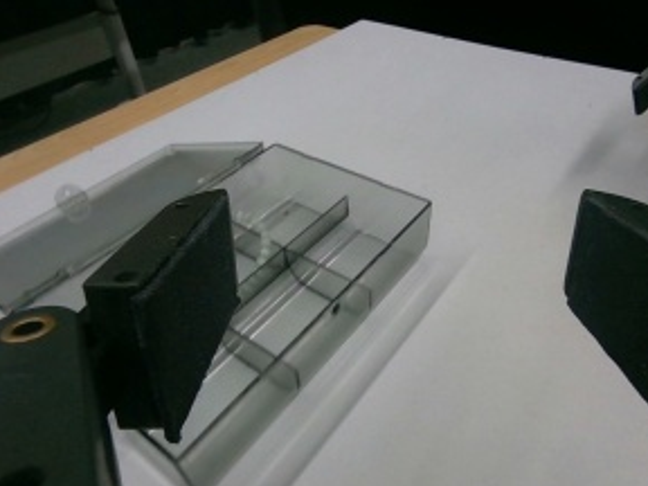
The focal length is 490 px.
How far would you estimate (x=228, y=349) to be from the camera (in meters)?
0.263

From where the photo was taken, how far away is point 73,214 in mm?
369

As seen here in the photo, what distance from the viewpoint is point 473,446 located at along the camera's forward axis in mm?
212

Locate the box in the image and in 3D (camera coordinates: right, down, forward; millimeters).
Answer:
[340, 311], at (9, 33, 238)

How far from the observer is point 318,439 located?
224mm

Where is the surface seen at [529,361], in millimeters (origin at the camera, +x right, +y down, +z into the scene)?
(106, 61, 242)

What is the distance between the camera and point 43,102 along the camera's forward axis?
1.898 m

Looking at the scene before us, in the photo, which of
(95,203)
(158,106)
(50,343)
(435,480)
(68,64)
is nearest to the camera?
(50,343)

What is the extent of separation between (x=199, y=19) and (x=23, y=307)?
7.284 ft

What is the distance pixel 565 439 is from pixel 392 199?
6.14 inches

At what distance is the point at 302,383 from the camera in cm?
24.1

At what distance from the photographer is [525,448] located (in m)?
0.209

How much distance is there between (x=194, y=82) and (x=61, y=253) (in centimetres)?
30.4

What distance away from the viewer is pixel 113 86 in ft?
6.857

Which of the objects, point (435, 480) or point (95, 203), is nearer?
point (435, 480)

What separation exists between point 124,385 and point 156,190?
12.90 inches

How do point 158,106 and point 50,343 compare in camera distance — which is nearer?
point 50,343

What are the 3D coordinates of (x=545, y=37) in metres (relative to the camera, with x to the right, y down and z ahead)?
(0.354, -0.329, 0.747)
